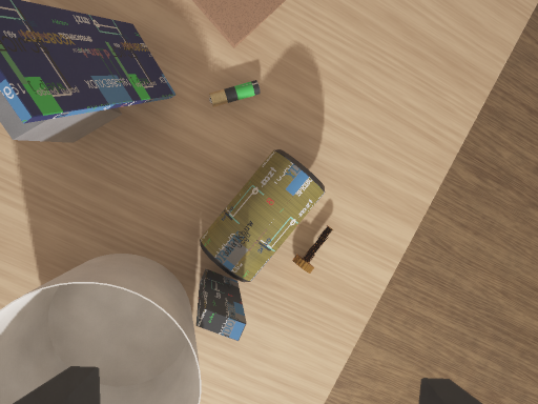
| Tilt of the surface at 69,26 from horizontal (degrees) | 69 |
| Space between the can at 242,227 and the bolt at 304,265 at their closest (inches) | 1.2 |
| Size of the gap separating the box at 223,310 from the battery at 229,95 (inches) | 6.6 |
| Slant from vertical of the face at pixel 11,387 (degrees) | 5 |
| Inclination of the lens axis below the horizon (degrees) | 79 |
